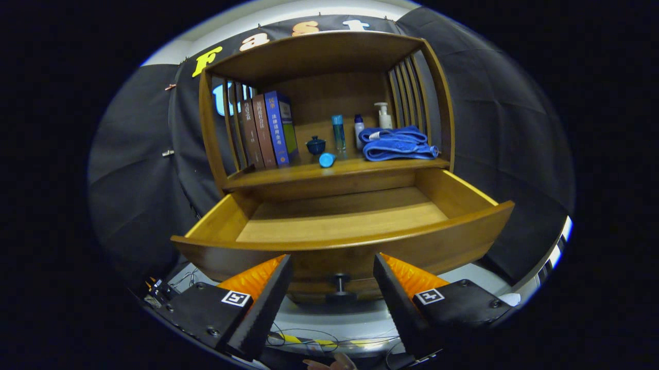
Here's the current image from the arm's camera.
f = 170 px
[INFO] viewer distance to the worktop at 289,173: 38.1 centimeters.
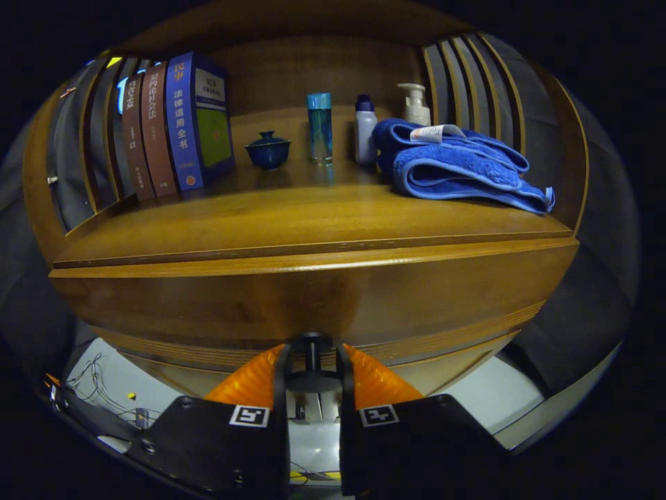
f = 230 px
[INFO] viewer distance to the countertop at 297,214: 14.7 centimeters.
